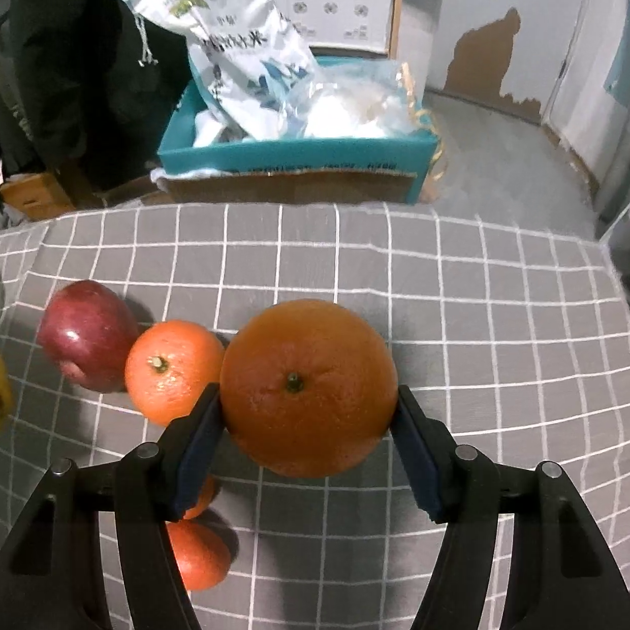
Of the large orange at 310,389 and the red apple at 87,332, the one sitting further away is the red apple.
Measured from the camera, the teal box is 33.4 cm away.
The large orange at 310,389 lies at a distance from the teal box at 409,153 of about 34.9 cm.
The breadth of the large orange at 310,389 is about 5.9 cm.
